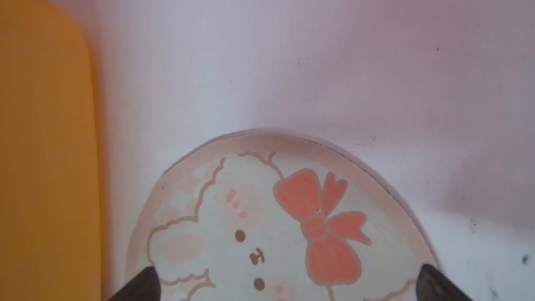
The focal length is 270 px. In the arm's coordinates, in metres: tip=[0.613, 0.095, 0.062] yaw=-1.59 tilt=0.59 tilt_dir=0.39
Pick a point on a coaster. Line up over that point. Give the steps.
Coaster: at (286, 249)
Going straight down, the gripper lands at: (314, 245)
Error right in the picture ≈ -0.015 m
Error up in the picture ≈ -0.003 m
Picture right, in the arm's axes = (cos(yaw), sin(yaw)) = (cos(-1.59), sin(-1.59)) = (-0.019, -1.000)
Picture up, in the arm's axes = (-sin(yaw), cos(yaw)) = (1.000, -0.019)
Move = error right · picture right + error up · picture up = -0.015 · (-0.019, -1.000) + (-0.003) · (1.000, -0.019) = (-0.003, 0.015) m
New position = tip + move = (0.613, 0.095) + (-0.003, 0.015) = (0.610, 0.110) m
Distance to move = √((-0.003)² + 0.015²) = 0.015 m
Lined up already (within 0.02 m)? 0.015 < 0.02, so yes
